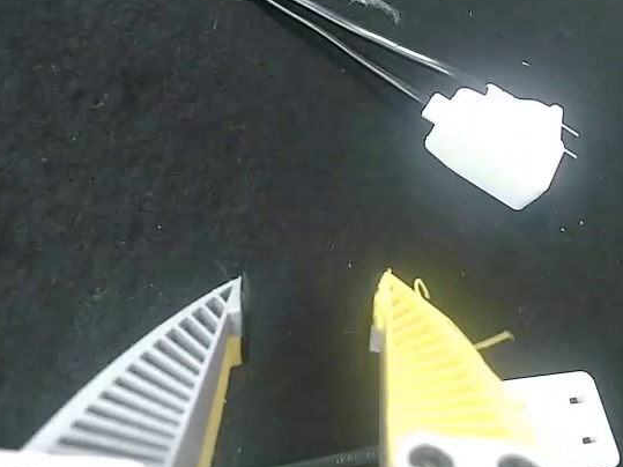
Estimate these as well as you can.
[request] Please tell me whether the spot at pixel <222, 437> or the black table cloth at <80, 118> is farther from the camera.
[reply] That would be the black table cloth at <80, 118>.
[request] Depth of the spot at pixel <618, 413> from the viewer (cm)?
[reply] Estimated at 19 cm.
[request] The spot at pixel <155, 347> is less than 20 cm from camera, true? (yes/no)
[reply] yes
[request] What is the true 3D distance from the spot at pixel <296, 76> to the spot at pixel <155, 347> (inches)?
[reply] 6 in or so.
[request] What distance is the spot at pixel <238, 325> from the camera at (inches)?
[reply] 5 in.
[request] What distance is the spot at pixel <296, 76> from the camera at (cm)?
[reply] Looks like 22 cm.
